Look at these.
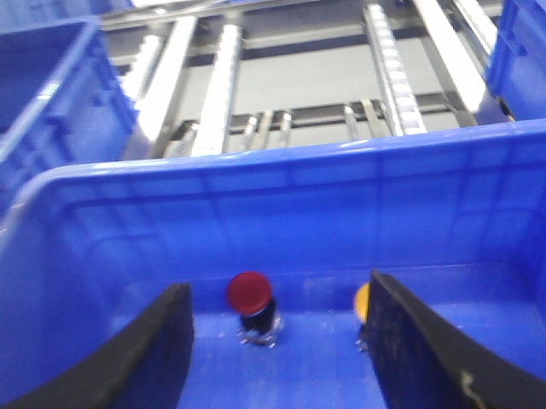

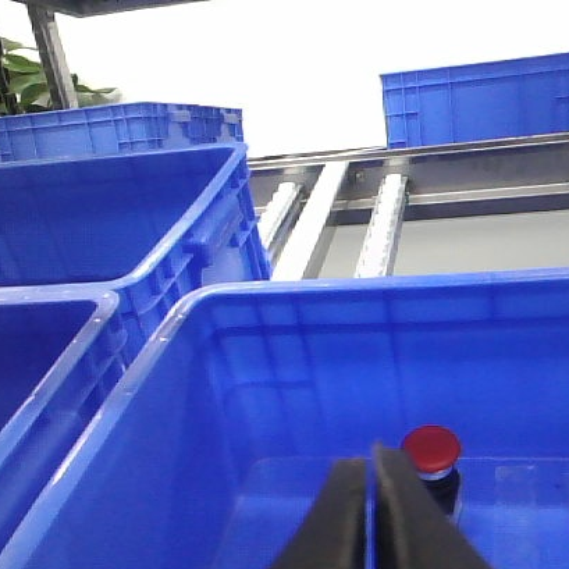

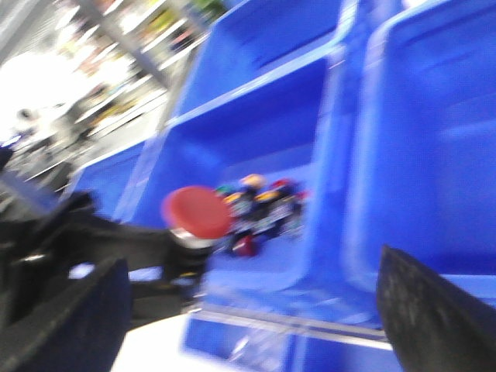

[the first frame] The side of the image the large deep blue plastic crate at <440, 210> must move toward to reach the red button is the left.
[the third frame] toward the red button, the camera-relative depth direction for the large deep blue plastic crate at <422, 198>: closer
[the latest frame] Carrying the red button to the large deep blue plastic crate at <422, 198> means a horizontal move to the right in the frame.
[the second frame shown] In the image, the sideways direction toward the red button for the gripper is right.
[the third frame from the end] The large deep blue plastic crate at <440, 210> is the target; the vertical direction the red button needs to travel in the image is up.
